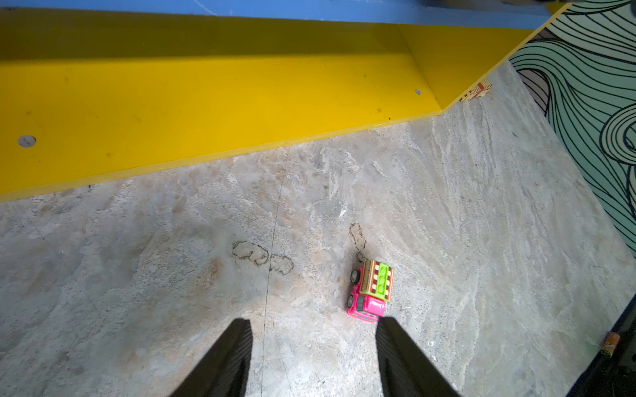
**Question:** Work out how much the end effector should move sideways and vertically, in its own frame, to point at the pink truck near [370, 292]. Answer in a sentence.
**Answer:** Move 5.0 cm to the right and 6.5 cm down.

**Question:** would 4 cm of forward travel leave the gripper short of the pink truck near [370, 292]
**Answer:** yes

